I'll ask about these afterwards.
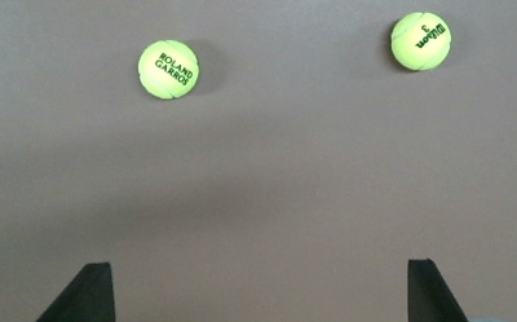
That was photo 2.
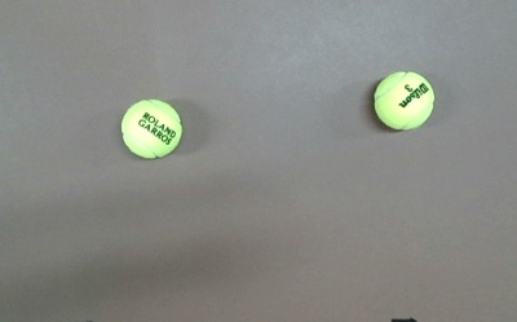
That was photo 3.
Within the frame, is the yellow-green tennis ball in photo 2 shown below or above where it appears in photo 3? Above
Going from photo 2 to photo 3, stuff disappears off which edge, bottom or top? Bottom
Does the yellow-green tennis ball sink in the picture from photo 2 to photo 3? Yes
